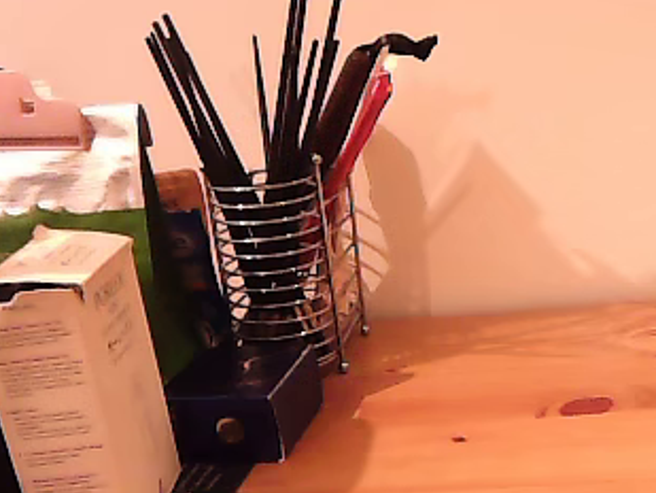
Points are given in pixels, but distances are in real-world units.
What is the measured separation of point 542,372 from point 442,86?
0.834 feet

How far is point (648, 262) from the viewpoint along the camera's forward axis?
31.56 inches

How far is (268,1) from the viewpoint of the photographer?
2.661ft

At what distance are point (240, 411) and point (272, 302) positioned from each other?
113 millimetres

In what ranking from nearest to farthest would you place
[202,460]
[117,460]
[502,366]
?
[117,460]
[202,460]
[502,366]

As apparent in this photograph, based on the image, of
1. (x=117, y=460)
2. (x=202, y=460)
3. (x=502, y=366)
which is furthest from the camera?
(x=502, y=366)

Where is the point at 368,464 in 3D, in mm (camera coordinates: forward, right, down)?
(607, 25, 139)

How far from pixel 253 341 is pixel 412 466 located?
0.15 m

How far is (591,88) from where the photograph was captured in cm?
77.8

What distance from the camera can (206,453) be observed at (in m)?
0.60

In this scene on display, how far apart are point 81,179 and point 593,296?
45.1 centimetres

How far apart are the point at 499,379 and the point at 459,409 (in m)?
0.06

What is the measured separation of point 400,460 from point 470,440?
0.05 m

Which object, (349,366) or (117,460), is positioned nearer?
(117,460)

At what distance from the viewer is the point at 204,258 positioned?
642 mm

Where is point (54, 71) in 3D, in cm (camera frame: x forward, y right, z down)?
(86.1, -22.3, -14.2)

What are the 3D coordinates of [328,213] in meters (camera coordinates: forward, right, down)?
(0.675, 0.000, -0.022)

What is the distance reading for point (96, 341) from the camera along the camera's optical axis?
474 mm

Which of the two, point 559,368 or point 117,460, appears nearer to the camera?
point 117,460

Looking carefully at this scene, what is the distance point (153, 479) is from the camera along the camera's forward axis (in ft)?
1.76

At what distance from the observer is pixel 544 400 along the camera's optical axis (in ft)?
2.15

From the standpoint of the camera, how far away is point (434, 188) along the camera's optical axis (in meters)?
0.83

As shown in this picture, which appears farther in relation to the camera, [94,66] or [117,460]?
[94,66]
